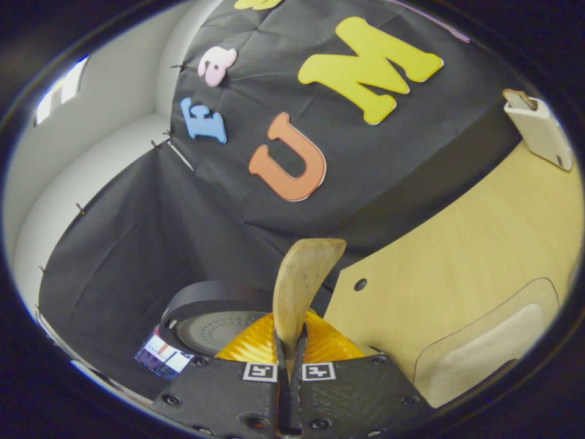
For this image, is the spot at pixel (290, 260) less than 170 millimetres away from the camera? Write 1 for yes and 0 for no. 1
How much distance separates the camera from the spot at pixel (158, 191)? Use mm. The spot at pixel (158, 191) appears at a camera distance of 1010 millimetres.
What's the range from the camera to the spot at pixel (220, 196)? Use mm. Looking through the camera, the spot at pixel (220, 196) is about 1045 millimetres away.
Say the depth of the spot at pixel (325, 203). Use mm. The distance from the camera to the spot at pixel (325, 203) comes out to 751 millimetres.
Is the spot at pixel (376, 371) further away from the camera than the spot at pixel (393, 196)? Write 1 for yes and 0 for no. 0
